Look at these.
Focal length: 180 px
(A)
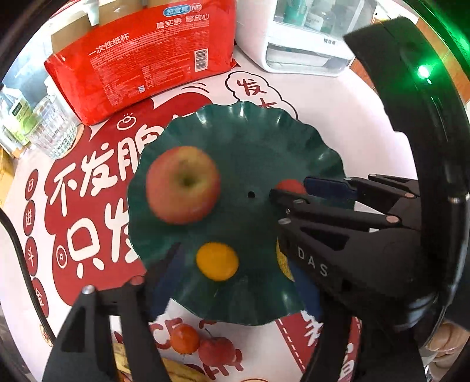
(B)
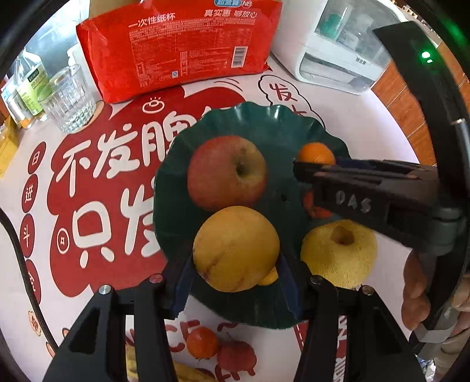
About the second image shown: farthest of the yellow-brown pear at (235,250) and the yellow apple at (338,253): yellow apple
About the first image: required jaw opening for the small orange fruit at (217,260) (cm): 3.7
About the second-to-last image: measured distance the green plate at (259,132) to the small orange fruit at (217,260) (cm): 15.2
